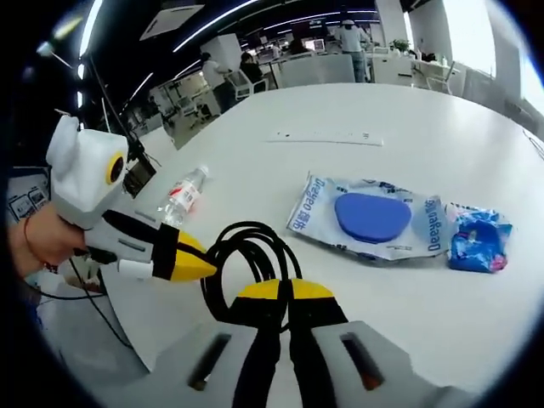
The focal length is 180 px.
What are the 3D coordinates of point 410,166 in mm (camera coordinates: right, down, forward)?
(239, -59, 263)

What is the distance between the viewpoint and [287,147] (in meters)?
0.408

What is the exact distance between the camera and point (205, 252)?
169 mm

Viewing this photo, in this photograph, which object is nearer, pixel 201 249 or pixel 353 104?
pixel 201 249

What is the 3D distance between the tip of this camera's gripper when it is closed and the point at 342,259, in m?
0.098

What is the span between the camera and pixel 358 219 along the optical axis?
216mm

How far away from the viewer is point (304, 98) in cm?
65.7

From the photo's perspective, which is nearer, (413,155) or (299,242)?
(299,242)

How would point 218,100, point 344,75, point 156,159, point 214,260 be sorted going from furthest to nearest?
1. point 218,100
2. point 156,159
3. point 344,75
4. point 214,260

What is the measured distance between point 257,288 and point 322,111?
1.799ft

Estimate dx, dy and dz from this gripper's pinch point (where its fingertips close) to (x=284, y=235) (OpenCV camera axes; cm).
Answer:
(-0.6, -0.3, 12.0)

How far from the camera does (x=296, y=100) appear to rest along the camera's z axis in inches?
25.92

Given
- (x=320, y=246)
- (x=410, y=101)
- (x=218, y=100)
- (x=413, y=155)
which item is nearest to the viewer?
(x=320, y=246)

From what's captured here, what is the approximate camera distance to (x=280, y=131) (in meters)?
0.477

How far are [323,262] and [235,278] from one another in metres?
0.117

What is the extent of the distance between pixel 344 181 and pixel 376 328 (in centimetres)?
21.3

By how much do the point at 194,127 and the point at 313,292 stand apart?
4.601 metres

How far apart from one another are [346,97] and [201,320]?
75.6 centimetres

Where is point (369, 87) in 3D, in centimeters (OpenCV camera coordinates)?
(39.1, -48.8, 61.4)

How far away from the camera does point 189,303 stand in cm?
20.4

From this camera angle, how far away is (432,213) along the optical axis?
17.1cm

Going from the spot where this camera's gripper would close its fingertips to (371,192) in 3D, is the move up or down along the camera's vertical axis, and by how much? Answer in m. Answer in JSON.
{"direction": "up", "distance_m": 0.064}

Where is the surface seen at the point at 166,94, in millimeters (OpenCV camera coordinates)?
(-3476, -3138, 3948)

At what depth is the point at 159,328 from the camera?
17.6 centimetres

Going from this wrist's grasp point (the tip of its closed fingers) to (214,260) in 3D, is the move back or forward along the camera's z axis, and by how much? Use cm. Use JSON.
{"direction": "forward", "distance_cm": 3.8}

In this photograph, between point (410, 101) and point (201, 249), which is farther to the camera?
point (410, 101)

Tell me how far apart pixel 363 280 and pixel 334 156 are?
9.44 inches
